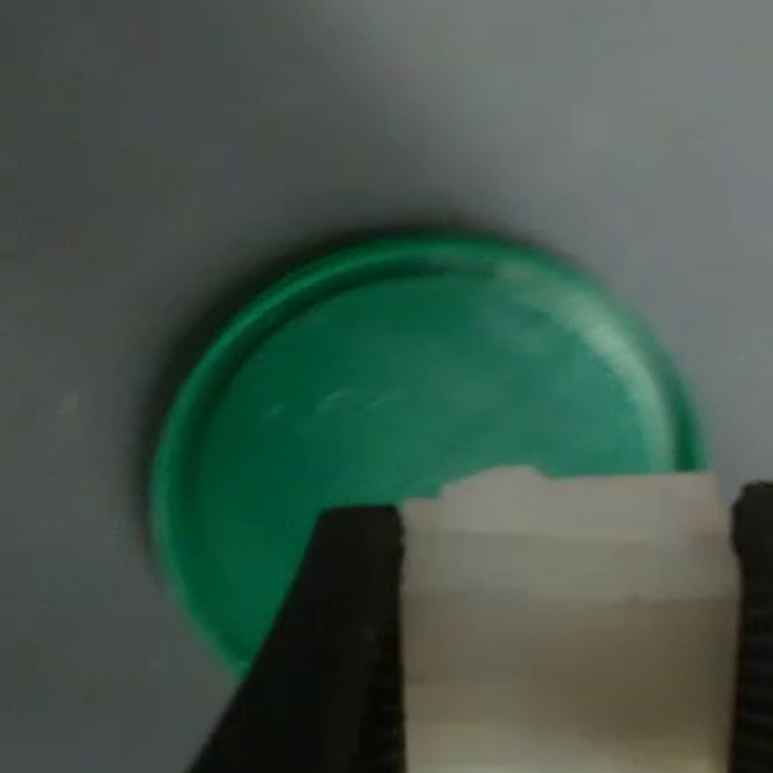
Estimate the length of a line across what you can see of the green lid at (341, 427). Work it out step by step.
True size ≈ 7.8 cm
Edges: (147, 514), (620, 304)
Apparent size = √((620 - 147)² + (514 - 304)²) = 518 px
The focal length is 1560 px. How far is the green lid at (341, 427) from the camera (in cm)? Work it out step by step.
Depth = focal length × true size / apparent size = 1560 × 7.8 / 518 = 23.5 cm
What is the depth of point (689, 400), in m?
0.25
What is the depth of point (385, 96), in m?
0.23
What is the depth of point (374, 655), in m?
0.09
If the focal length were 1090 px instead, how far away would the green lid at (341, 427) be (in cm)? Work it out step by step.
Depth = focal length × true size / apparent size = 1090 × 7.8 / 518 = 16.4 cm
